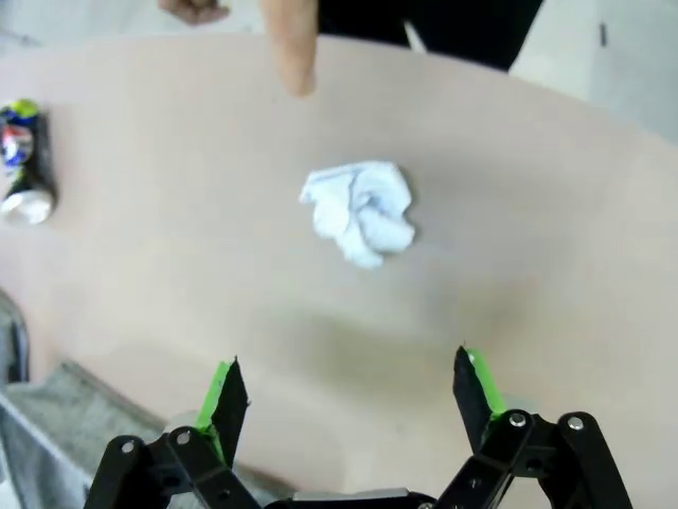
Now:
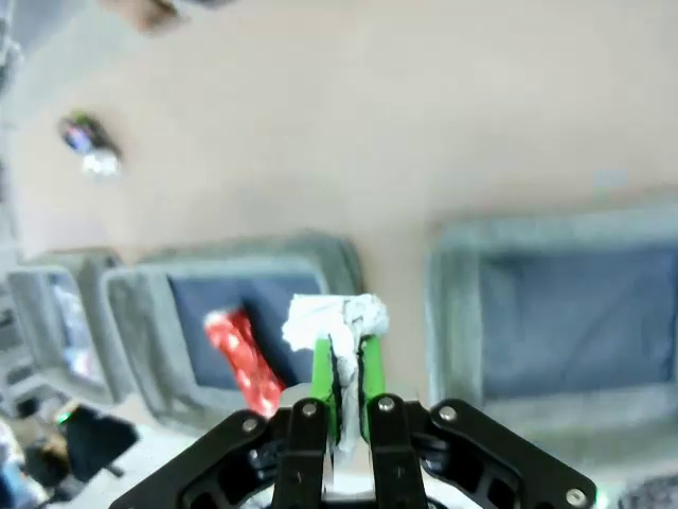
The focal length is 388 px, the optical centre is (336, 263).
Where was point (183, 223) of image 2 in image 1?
[110, 356]
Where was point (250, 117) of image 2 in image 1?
[252, 285]
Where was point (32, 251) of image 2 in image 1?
out of view
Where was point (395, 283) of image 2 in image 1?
out of view
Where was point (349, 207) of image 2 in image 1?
[348, 482]
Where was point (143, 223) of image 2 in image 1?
[61, 313]
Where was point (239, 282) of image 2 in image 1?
hidden
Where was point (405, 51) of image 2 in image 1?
[543, 323]
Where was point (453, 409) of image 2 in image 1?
on the gripper
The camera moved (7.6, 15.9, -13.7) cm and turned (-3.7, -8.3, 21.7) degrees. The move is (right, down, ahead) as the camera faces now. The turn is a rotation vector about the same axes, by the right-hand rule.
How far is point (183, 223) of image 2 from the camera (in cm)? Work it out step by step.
Match in image 1: (110, 356)
Lens distortion: too large to triangulate
Depth ≈ 43.5 cm
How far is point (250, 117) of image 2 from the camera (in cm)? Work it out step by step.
Match in image 1: (252, 285)
Lens distortion: too large to triangulate
Depth ≈ 37.2 cm
